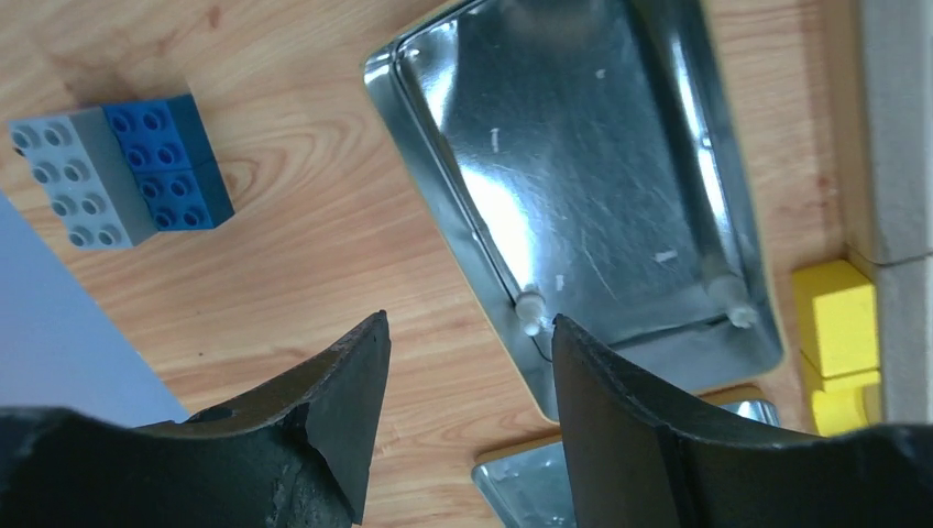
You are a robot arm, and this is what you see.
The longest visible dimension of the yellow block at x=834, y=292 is 0.055 meters.
